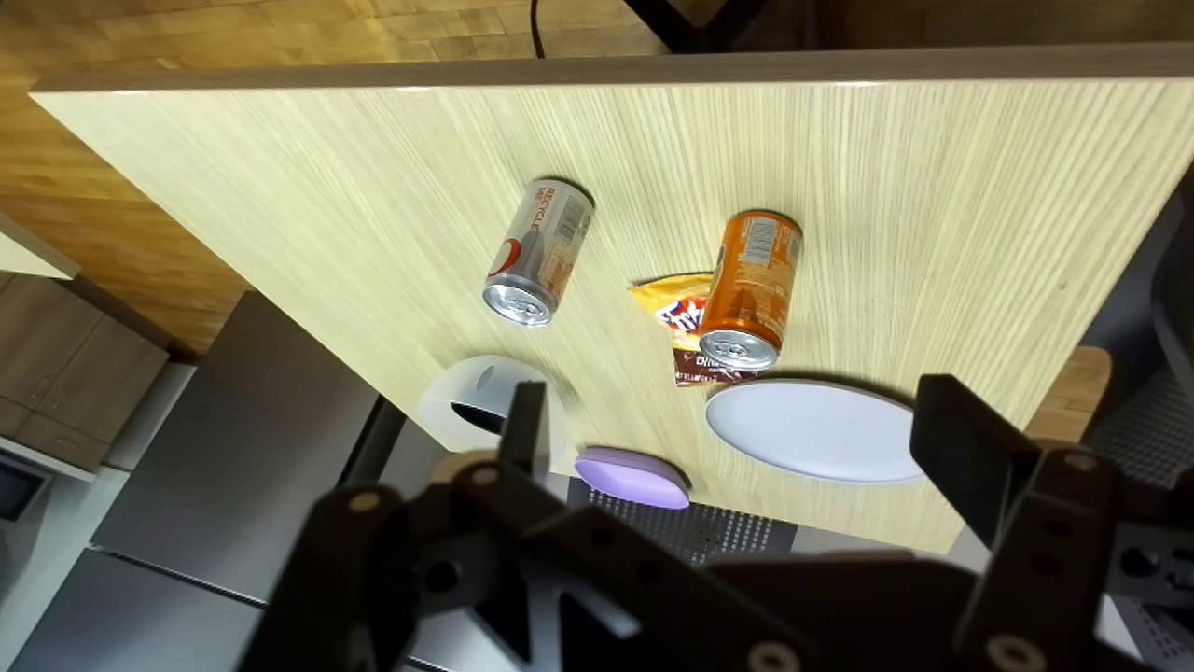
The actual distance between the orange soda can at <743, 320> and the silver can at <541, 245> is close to 14.7 cm.
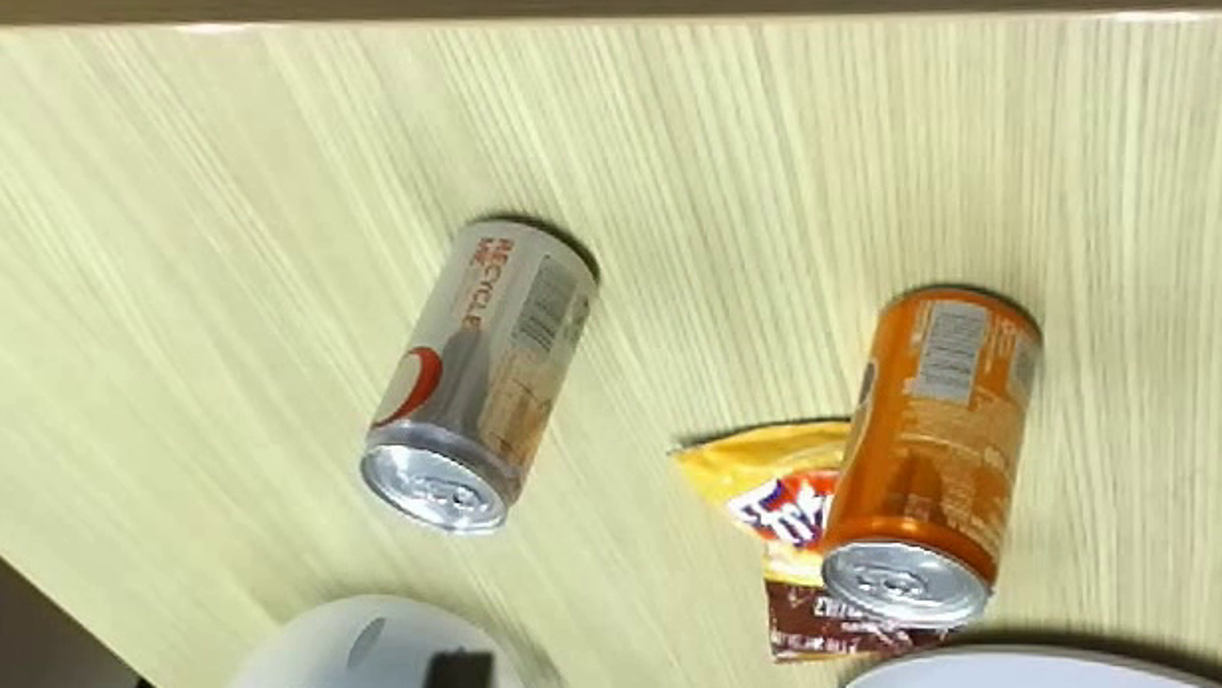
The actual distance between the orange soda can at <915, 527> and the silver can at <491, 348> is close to 14.7 cm.
